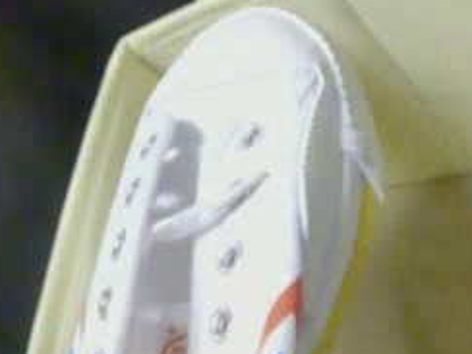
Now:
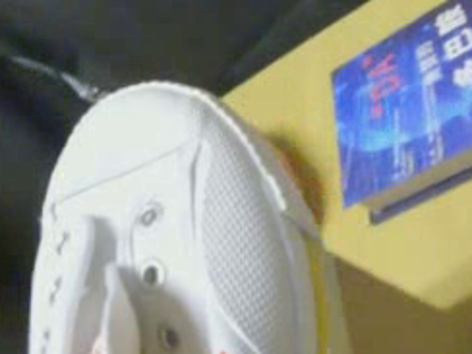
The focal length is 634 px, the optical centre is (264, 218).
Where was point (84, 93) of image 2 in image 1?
out of view
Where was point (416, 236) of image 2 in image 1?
out of view
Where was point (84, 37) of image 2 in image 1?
out of view
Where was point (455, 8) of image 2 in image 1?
out of view
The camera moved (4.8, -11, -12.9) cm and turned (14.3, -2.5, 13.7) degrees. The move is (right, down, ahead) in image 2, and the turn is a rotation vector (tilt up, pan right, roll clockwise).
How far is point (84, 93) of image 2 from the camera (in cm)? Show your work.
Same point in image 1: out of view, so can't triangulate
Depth ≈ 91.0 cm
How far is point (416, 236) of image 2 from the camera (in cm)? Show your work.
Same point in image 1: out of view, so can't triangulate
Depth ≈ 47.4 cm
